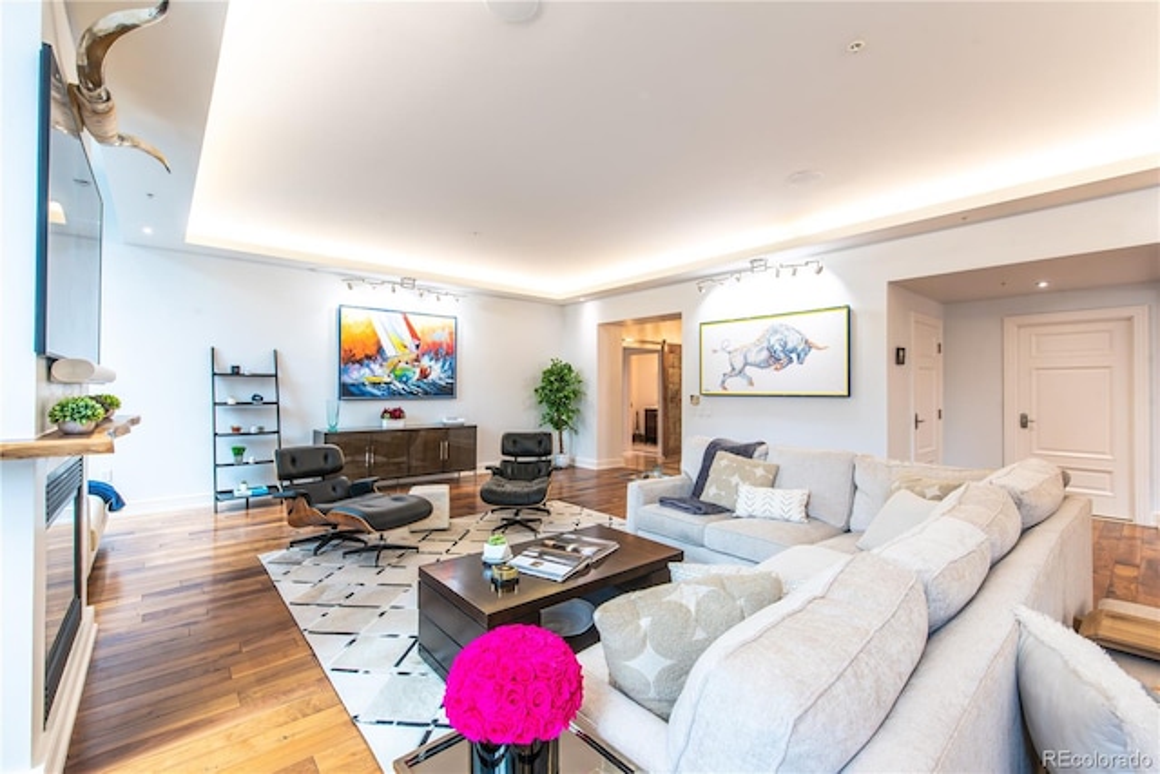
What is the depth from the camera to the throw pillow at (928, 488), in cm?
254.9
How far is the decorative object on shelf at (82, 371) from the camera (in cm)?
158.2
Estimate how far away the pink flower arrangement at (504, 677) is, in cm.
80.9
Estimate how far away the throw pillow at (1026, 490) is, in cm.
207.8
